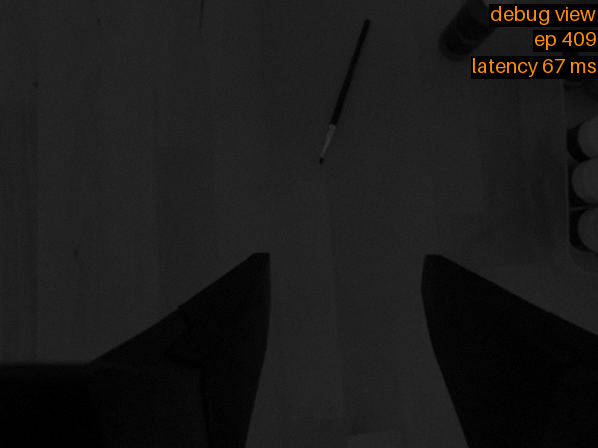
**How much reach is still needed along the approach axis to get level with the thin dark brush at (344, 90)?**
roughly 12.0 inches

